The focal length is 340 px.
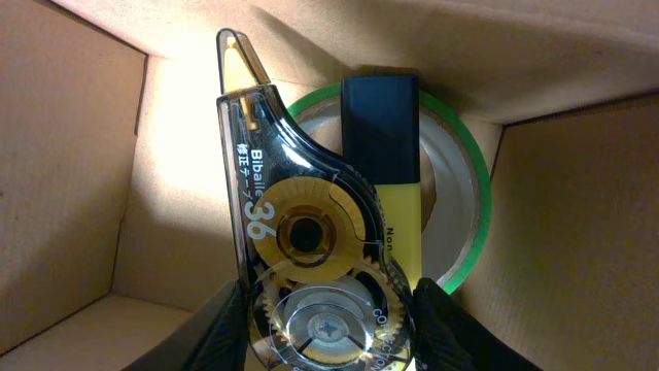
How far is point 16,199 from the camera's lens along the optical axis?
4.61 inches

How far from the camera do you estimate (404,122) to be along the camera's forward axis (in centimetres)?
10.1

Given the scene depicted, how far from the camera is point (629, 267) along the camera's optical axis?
0.273ft

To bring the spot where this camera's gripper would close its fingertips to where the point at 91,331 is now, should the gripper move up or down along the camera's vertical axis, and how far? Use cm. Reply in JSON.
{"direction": "down", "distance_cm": 3.1}

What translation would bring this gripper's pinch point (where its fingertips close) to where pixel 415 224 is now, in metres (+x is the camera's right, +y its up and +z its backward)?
(0.028, 0.022, -0.009)

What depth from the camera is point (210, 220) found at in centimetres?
17.5

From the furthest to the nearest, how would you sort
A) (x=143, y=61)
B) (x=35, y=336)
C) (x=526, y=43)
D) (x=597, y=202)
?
(x=143, y=61), (x=35, y=336), (x=597, y=202), (x=526, y=43)

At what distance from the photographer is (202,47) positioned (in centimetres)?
13.6

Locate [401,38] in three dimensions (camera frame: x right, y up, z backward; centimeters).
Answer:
(2.0, 3.8, -8.8)

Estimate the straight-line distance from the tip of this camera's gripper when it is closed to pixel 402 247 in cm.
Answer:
3.0

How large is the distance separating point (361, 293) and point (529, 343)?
0.07 meters

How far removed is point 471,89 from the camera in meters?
0.12

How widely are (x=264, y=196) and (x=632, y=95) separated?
104 millimetres

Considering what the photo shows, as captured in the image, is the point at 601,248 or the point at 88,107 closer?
the point at 601,248

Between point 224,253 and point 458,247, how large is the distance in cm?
11.7

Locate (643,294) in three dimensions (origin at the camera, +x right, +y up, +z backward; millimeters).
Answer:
(76, -26, -79)

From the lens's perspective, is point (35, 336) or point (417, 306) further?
point (35, 336)

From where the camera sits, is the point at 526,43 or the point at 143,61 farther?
the point at 143,61

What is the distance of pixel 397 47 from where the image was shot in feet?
0.31

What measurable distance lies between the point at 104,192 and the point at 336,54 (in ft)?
0.42

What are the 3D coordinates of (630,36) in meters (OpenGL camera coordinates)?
(0.061, 0.030, -0.067)

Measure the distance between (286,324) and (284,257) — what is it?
17 millimetres

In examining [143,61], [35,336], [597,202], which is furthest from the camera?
[143,61]

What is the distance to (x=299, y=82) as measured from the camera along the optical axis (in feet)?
0.50

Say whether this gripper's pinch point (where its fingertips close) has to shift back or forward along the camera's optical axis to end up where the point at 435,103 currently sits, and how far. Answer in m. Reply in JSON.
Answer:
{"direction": "forward", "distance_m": 0.021}

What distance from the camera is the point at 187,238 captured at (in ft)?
0.58

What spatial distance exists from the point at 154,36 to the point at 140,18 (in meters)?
0.02
